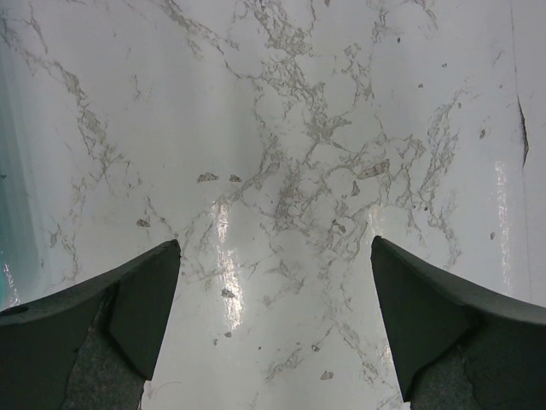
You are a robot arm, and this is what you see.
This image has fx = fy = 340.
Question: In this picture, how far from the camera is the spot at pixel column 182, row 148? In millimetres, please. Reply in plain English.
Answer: The distance between the lens and the spot at pixel column 182, row 148 is 254mm.

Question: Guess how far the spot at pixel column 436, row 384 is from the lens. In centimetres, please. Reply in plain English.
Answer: The z-distance from the camera to the spot at pixel column 436, row 384 is 8.9cm.

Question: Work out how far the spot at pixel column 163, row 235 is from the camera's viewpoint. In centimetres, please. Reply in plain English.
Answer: Measured from the camera, the spot at pixel column 163, row 235 is 25.9cm away.

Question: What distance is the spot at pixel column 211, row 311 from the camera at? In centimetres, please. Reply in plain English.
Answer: The camera sees the spot at pixel column 211, row 311 at a depth of 26.3cm.

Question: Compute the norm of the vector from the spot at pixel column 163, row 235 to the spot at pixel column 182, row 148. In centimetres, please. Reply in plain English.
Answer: Measured point to point, the spot at pixel column 163, row 235 and the spot at pixel column 182, row 148 are 6.9cm apart.

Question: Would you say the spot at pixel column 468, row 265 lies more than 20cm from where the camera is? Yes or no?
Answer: Yes.

